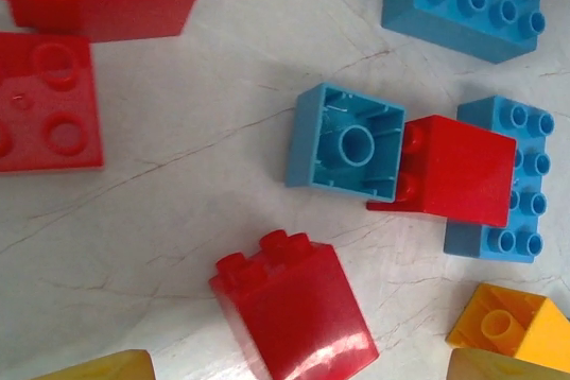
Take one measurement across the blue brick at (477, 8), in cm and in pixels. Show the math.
Actual size ≈ 6.3 cm
Endpoints: (383, 1), (542, 13)
Size in the image = √((542 − 383)² + (13 − 1)²) = 159 px
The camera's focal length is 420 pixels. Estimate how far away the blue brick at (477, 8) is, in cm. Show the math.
Depth = focal length × actual size ÷ size in the image = 420 × 6.3 ÷ 159 = 16.6 cm
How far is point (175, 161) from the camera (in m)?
0.129
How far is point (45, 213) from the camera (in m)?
0.115
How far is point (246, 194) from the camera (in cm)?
13.9
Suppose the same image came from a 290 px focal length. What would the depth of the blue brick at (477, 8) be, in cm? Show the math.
Depth = focal length × actual size ÷ size in the image = 290 × 6.3 ÷ 159 = 11.5 cm
